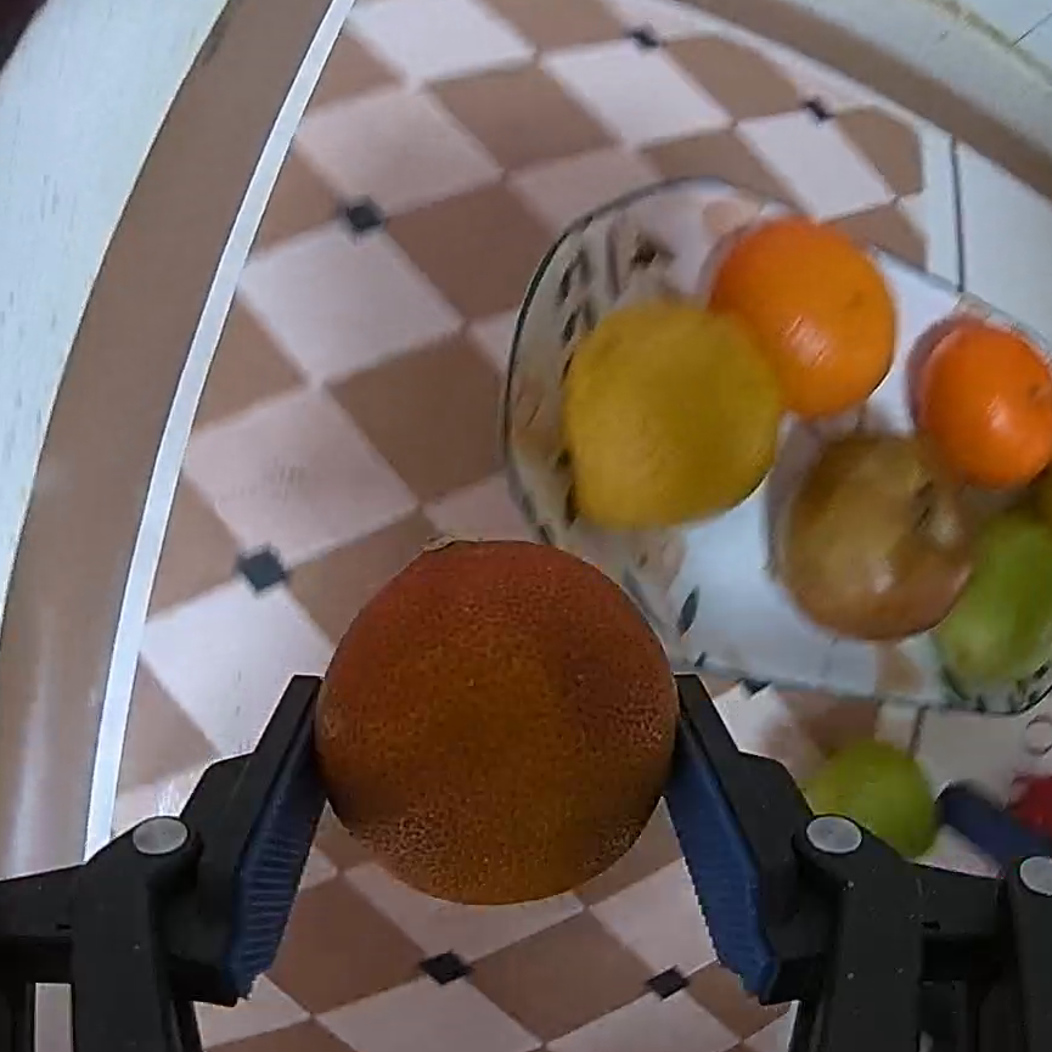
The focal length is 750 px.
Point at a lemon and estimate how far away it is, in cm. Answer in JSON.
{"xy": [670, 408], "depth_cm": 17.7}
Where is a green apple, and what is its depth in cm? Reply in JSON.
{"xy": [1008, 622], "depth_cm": 20.2}
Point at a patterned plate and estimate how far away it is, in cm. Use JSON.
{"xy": [704, 589], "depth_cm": 23.0}
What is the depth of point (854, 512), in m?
0.190
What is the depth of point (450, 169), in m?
0.242
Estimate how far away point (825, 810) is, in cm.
20.1
